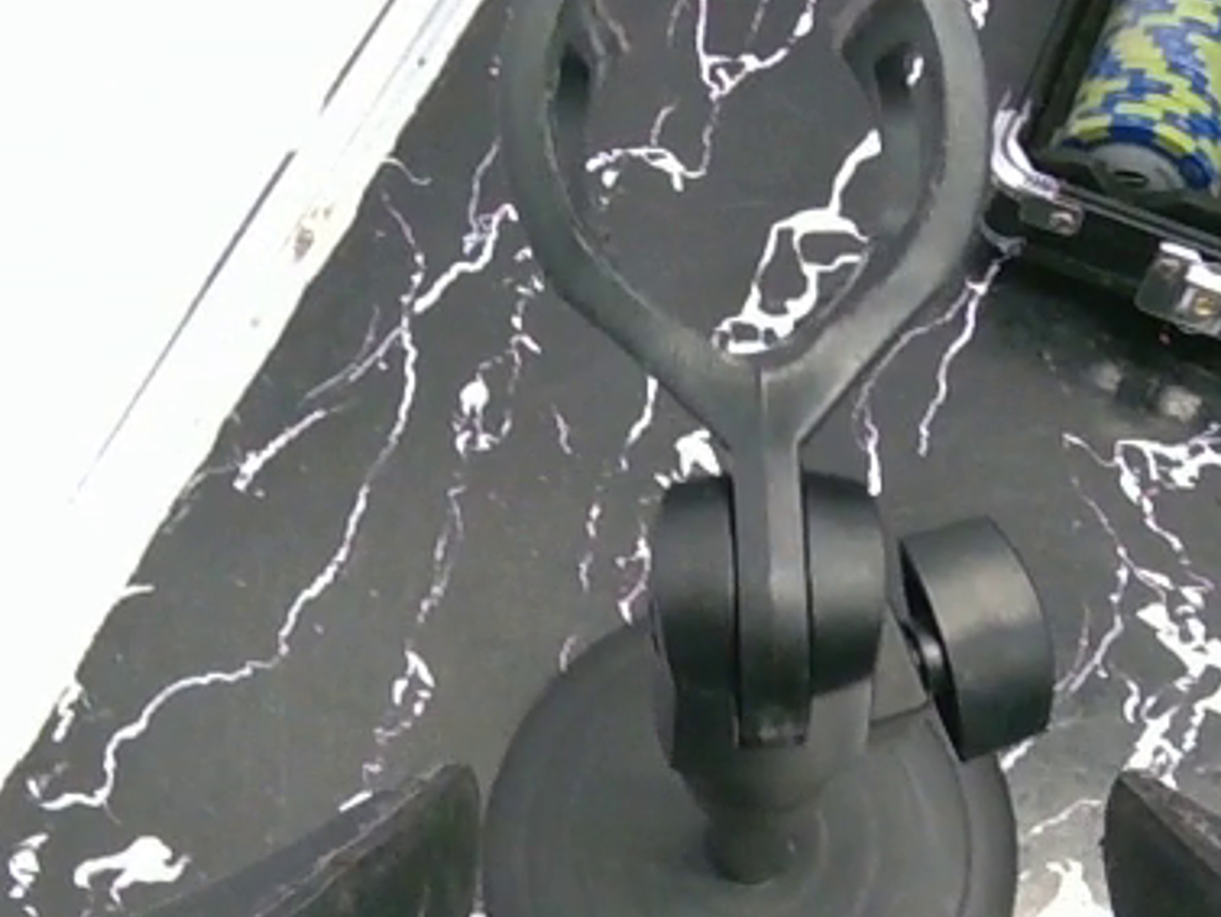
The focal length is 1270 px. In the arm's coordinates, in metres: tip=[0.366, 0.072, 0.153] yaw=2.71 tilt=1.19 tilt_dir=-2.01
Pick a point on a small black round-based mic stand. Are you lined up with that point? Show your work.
Small black round-based mic stand: at (753, 873)
Where the gripper would land if it went straight down: (789, 803)
Gap right in the picture ≈ -0.004 m
Gap up in the picture ≈ 0.009 m, after correcting for the viewing angle (in raw pixels, the point is below the landing spot)
Picture right, in the arm's axes = (cos(yaw), sin(yaw)) = (cos(2.71), sin(2.71)) = (-0.908, 0.418)
Picture up, in the arm's axes = (-sin(yaw), cos(yaw)) = (-0.418, -0.908)
Move = gap right × picture right + gap up × picture up = -0.004 × (-0.908, 0.418) + 0.009 × (-0.418, -0.908) = (0.000, -0.010) m
Target = tip + move = (0.366, 0.072) + (0.000, -0.010) = (0.366, 0.062) m
Length of the move = √(0.000² + (-0.010)²) = 0.010 m
Lined up (within 0.02 m)? 0.010 < 0.02, so yes
